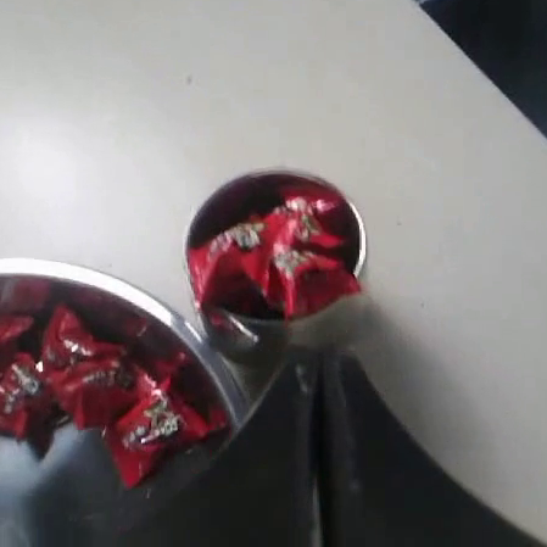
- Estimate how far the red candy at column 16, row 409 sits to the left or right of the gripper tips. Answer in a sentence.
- Seen from the wrist camera, the red candy at column 16, row 409 is offset from the fingertips by 123 mm to the left.
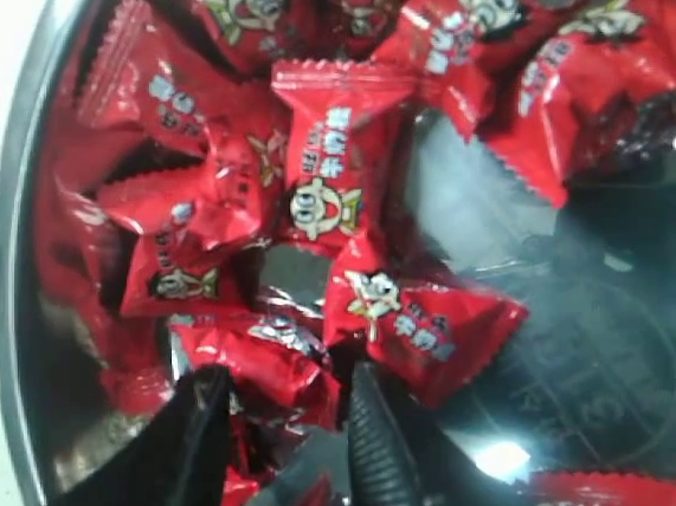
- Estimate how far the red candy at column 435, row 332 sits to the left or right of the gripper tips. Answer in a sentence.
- Seen from the wrist camera, the red candy at column 435, row 332 is offset from the fingertips by 26 mm to the right.
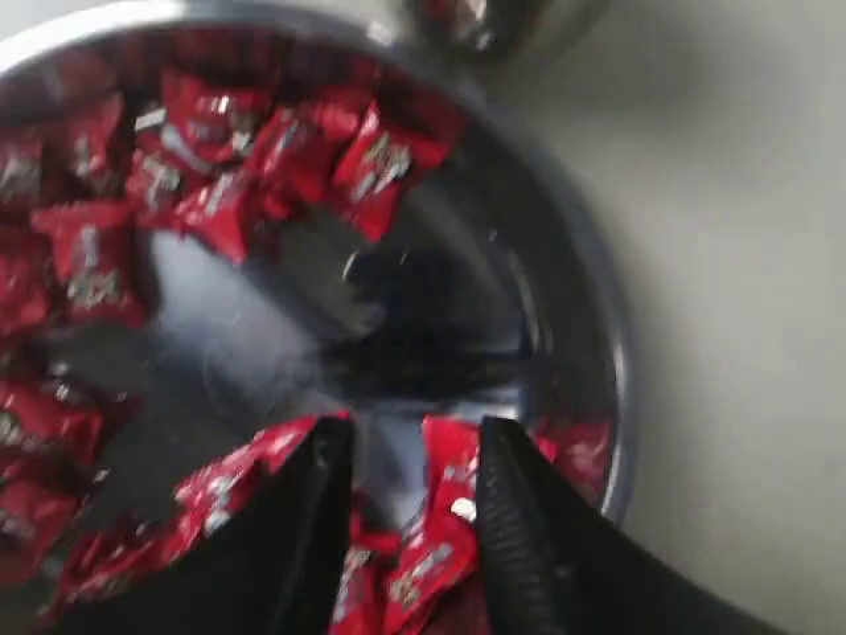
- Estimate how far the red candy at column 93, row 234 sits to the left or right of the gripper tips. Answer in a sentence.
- Seen from the wrist camera, the red candy at column 93, row 234 is offset from the fingertips by 99 mm to the left.
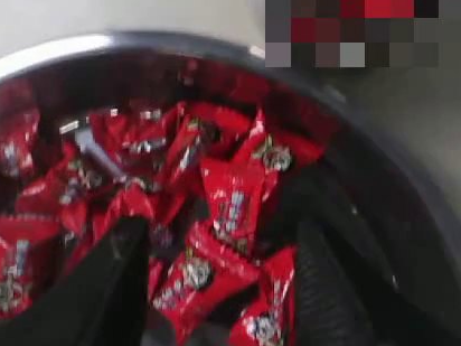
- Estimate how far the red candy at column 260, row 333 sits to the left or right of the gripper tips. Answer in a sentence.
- Seen from the wrist camera, the red candy at column 260, row 333 is offset from the fingertips by 12 mm to the right.
